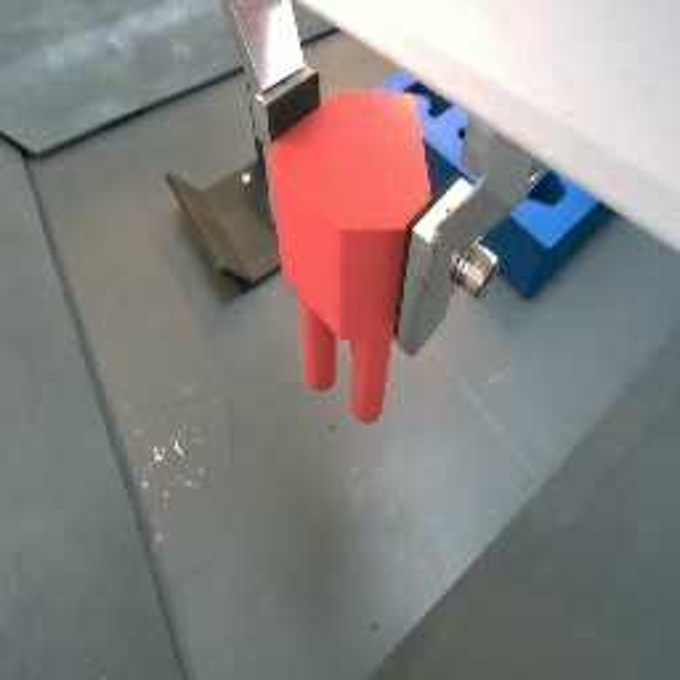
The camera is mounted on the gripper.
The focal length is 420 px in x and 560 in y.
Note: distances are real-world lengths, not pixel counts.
1. Point 349,535 from point 142,423, distance?
17.5 cm
2. Which one is closer to the lens, point 349,535 or point 511,158, in this image?
Point 511,158
3. Give the 3D distance separating point 511,158 and point 583,341.
32.5 cm
4. Point 357,598 vs point 142,423: is the first one farther from the camera? Return a boolean.
False
